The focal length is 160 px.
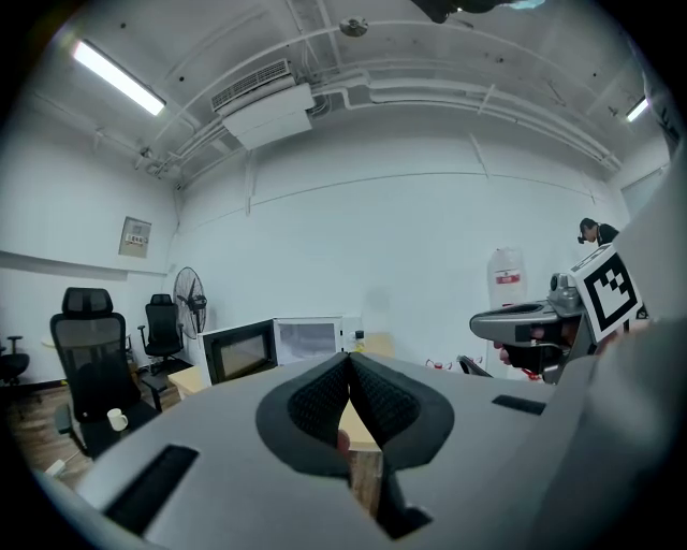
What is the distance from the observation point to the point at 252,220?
159.2 cm

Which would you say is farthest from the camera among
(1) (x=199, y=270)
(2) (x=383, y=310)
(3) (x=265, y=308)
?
(1) (x=199, y=270)

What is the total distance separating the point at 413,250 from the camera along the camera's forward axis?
126.3cm

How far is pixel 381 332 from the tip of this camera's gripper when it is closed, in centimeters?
124.8

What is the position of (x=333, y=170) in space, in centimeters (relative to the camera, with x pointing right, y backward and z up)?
(-11.0, -147.2, 105.0)

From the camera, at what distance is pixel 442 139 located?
1.298 meters

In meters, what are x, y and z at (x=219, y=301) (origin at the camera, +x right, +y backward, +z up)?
(-1.434, -1.588, -0.313)

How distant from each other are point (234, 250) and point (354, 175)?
4.942ft

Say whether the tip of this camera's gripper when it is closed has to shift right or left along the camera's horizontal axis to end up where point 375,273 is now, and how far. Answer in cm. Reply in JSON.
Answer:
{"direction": "right", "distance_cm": 24.4}

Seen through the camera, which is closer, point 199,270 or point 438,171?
point 438,171

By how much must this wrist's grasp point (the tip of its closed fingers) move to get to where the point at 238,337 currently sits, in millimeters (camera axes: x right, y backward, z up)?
(-399, -408, -183)

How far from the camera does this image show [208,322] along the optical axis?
1599mm

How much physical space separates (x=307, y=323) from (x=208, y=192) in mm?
2547

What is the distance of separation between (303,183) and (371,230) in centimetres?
88.7

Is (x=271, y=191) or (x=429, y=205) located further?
(x=271, y=191)

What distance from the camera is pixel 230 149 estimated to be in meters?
1.648

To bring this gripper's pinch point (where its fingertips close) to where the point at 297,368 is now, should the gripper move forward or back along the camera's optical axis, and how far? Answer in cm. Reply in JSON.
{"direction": "back", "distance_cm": 2.4}

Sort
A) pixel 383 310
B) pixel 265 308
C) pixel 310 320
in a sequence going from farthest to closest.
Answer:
pixel 265 308 > pixel 383 310 > pixel 310 320

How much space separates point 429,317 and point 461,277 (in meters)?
0.422

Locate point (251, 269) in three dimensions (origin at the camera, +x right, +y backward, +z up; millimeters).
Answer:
(-948, -1533, 52)

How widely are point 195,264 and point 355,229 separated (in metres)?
2.140

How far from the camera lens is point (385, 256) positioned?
1.302 metres

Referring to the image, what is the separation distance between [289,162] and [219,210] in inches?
43.00

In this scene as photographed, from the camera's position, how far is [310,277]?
55.24 inches

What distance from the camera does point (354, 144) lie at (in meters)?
1.465

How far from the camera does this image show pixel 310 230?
1.446 meters

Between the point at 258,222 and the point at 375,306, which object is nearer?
the point at 375,306
